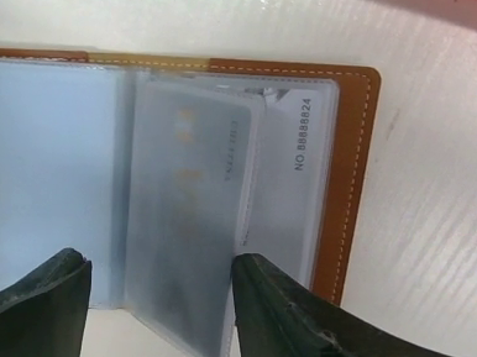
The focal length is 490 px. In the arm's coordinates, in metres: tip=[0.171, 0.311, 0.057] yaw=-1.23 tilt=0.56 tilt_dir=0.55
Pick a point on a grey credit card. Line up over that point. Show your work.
Grey credit card: at (195, 204)
Where the gripper would land: (165, 241)
Offset right in the image ~ 0.009 m
Offset up in the image ~ 0.015 m
Image right, in the arm's axes = (cos(yaw), sin(yaw)) = (cos(-1.23), sin(-1.23)) = (0.334, -0.942)
Image up, in the arm's axes = (-sin(yaw), cos(yaw)) = (0.942, 0.334)
Move = offset right * image right + offset up * image up = 0.009 * (0.334, -0.942) + 0.015 * (0.942, 0.334) = (0.017, -0.003) m
Target = tip + move = (0.171, 0.311) + (0.017, -0.003) = (0.188, 0.308) m
Length of the move = sqrt(0.017**2 + (-0.003)**2) = 0.017 m
Lined up before the move (within 0.02 m)? 0.017 < 0.02, so yes
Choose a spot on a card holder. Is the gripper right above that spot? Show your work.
Card holder: at (356, 192)
Where the gripper would land: (165, 241)
Offset right in the image ~ 0.067 m
Offset up in the image ~ 0.011 m
Image right, in the arm's axes = (cos(yaw), sin(yaw)) = (cos(-1.23), sin(-1.23)) = (0.334, -0.942)
Image up, in the arm's axes = (-sin(yaw), cos(yaw)) = (0.942, 0.334)
Move = offset right * image right + offset up * image up = 0.067 * (0.334, -0.942) + 0.011 * (0.942, 0.334) = (0.033, -0.059) m
Target = tip + move = (0.171, 0.311) + (0.033, -0.059) = (0.204, 0.252) m
Length of the move = sqrt(0.033**2 + (-0.059)**2) = 0.068 m
Lined up (within 0.02 m)? 0.068 >= 0.02, so no
